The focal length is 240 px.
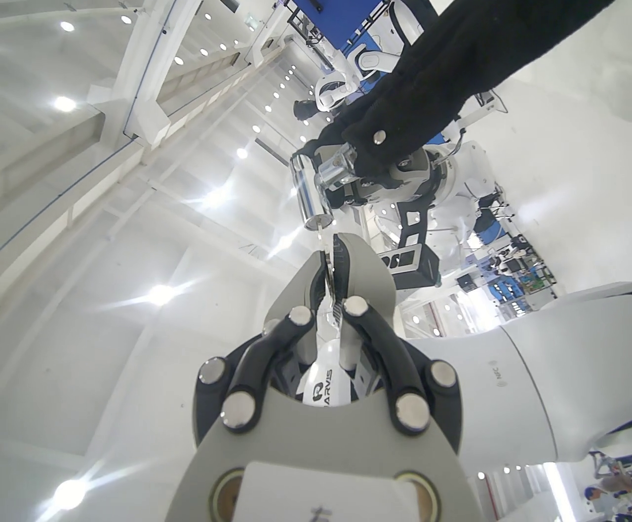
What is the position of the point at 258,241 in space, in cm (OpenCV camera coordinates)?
(-108.3, -16.2, 451.1)

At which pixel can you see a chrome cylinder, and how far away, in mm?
(308, 192), 152 mm

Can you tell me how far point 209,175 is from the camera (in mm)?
4370

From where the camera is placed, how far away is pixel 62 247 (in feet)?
8.770

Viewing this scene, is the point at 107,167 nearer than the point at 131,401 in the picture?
No

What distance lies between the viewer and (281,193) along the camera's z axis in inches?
207.95

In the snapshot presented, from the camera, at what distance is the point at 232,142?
194.48 inches

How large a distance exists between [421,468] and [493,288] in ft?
15.726

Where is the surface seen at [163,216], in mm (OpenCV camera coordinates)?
(-2303, -507, 3526)

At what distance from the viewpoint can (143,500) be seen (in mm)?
2108

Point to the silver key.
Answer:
(323, 245)

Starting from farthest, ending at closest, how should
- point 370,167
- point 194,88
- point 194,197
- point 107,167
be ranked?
point 194,88 > point 194,197 > point 107,167 > point 370,167

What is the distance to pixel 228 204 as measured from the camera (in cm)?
440.8

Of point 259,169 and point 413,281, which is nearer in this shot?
point 413,281

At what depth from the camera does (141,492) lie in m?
2.160

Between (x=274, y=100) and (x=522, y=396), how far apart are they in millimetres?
7254

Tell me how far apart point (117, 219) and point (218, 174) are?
6.219 feet

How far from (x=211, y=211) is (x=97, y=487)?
145.09 inches

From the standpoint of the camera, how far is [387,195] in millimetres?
240
